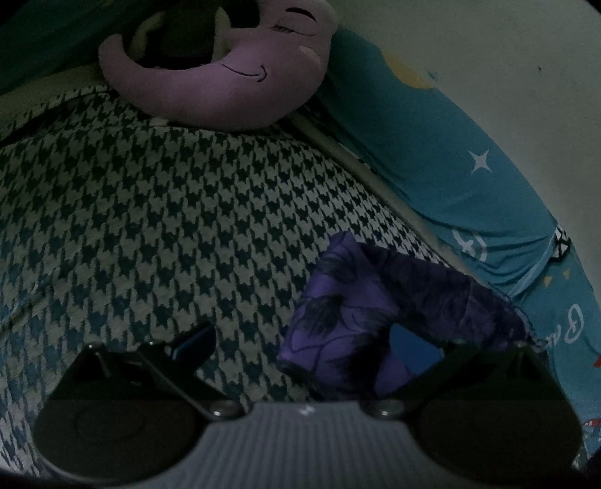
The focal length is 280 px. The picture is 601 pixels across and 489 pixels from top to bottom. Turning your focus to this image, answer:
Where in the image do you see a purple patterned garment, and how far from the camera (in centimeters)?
(379,312), 21.8 centimeters

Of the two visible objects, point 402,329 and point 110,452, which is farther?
point 402,329

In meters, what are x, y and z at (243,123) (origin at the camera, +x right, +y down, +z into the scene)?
(-0.069, -0.149, 0.277)

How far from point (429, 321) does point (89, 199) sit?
34.9 centimetres

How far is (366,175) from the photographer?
0.381 metres

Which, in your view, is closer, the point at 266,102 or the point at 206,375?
the point at 206,375

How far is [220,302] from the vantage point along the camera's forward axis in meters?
0.205

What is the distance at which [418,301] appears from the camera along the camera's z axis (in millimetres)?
285

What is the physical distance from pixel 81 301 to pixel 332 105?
1.343ft

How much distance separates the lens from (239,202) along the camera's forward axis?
0.263 meters

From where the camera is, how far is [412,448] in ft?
0.146

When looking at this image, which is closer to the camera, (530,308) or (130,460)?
(130,460)

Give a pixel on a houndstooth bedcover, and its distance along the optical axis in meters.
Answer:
(158, 233), 0.205 meters

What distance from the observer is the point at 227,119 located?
26.4 cm

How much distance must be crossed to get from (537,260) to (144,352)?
493mm

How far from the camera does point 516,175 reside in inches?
13.00

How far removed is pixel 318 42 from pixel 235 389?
15.17 inches

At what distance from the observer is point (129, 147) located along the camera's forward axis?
0.690 feet

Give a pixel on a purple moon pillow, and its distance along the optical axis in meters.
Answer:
[225,87], 0.243 meters

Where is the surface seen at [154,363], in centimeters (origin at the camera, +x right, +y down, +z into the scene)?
(-5.1, 3.4, 7.9)
